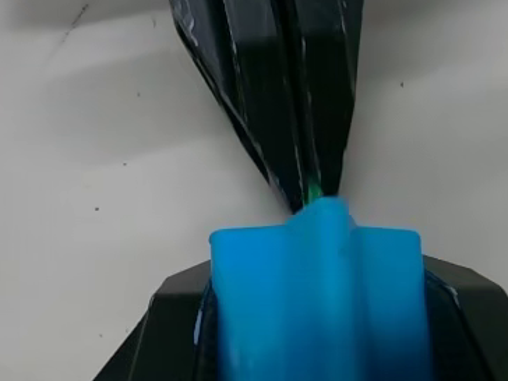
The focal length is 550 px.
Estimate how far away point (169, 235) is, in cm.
10.9
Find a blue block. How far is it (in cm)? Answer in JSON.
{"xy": [318, 342], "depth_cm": 7.2}
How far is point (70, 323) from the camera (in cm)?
10.3
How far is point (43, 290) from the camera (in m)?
0.106
